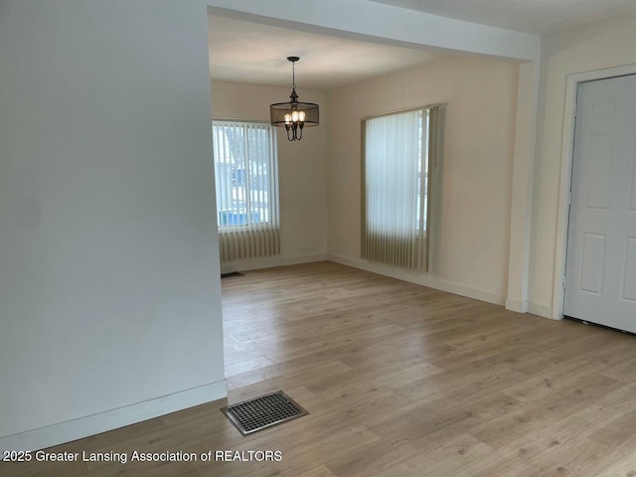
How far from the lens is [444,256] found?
211 inches

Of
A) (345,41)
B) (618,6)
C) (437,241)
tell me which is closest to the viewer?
(618,6)

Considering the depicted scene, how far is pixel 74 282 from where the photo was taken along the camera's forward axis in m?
2.34

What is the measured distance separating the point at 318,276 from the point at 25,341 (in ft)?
14.0

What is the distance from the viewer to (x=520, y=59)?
4.07m

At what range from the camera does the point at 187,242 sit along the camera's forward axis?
2.64 meters

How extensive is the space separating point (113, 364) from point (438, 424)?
1.87m

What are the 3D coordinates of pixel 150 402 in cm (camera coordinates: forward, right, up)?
(260, -99, -98)

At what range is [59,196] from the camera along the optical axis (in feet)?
7.47

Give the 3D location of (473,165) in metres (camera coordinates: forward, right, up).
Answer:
(4.93, 1.75, 0.82)

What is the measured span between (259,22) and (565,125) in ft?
9.52

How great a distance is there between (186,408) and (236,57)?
3.64m

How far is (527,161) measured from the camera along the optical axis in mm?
4281

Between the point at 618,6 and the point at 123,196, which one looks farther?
the point at 618,6

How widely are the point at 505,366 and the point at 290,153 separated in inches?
183

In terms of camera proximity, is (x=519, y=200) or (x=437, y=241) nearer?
(x=519, y=200)

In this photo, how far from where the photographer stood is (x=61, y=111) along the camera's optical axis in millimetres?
2246

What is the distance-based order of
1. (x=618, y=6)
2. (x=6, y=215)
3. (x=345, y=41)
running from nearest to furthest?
(x=6, y=215), (x=618, y=6), (x=345, y=41)

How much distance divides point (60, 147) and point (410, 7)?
2.58 meters

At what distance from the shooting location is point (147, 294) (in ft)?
8.34

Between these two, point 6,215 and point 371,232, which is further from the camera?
point 371,232

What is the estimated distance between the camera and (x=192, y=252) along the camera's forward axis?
2666mm

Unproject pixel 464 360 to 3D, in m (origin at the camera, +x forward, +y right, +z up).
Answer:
(3.35, 1.12, -0.93)
